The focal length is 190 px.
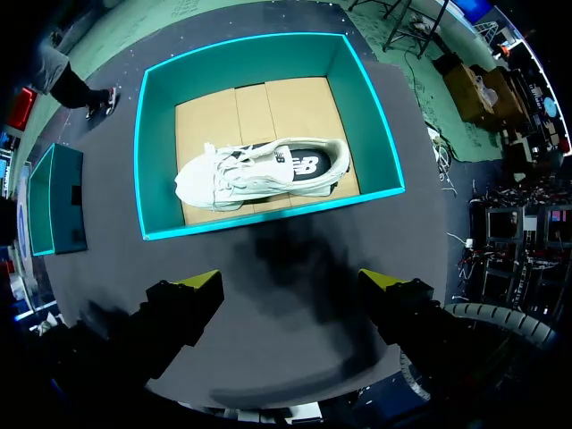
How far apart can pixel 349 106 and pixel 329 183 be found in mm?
173

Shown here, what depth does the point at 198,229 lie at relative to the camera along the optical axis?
0.20 meters

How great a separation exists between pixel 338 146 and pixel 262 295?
11.99 inches

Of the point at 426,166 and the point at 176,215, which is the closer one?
the point at 176,215

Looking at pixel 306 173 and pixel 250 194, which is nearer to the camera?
pixel 250 194

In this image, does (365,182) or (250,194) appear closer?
(250,194)

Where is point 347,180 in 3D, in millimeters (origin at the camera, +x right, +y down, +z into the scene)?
(113, -51, 362)

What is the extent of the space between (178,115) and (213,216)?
24.3cm

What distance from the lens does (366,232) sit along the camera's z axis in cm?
37.0

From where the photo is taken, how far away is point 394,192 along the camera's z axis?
228 mm

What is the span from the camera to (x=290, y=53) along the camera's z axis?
10.72 inches

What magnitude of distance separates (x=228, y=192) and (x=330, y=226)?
0.20m

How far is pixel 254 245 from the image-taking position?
1.142 ft

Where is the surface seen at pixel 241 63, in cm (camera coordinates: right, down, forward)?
(-9.1, -26.8, 27.3)

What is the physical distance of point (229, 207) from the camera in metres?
0.31

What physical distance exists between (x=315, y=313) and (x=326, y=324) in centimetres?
4.6

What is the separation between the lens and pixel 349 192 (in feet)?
1.19

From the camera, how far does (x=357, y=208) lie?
0.37 meters

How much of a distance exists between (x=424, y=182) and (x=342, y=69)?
0.33 metres

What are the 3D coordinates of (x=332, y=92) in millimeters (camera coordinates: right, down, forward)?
(94, -255, 365)

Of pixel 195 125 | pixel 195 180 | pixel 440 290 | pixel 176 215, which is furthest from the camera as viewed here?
pixel 440 290

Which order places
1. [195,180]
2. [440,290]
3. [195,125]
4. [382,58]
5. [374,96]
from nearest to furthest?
[374,96] < [195,180] < [195,125] < [440,290] < [382,58]

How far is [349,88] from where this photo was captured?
289 mm
